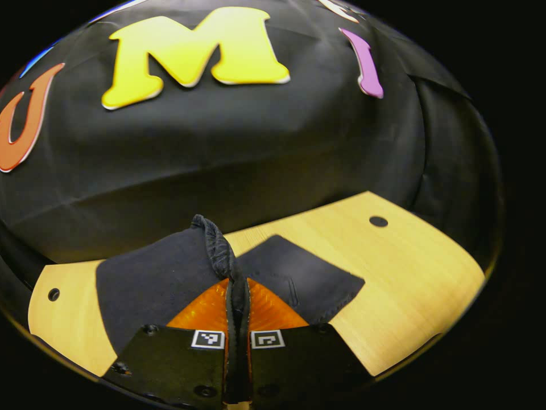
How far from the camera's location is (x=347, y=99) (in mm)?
321

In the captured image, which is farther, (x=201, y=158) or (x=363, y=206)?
(x=363, y=206)

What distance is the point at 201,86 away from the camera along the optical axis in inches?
7.89

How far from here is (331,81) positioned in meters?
0.282

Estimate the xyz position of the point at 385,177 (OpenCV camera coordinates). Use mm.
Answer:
(400, -108, 544)

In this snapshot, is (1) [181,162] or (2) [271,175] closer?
(1) [181,162]

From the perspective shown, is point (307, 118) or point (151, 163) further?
point (307, 118)

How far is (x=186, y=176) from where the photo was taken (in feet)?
0.879

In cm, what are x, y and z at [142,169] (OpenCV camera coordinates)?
(-19.8, -6.5, 22.4)

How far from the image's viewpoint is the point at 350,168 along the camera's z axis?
1.433ft

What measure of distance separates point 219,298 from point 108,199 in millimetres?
279

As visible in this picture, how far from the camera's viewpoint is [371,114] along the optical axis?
0.378 m

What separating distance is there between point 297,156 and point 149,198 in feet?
0.945

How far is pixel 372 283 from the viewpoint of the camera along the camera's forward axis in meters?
0.230

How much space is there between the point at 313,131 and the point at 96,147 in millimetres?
386

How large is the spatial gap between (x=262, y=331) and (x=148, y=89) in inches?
12.41

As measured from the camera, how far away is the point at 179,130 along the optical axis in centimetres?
22.2

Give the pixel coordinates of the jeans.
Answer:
[152,285]
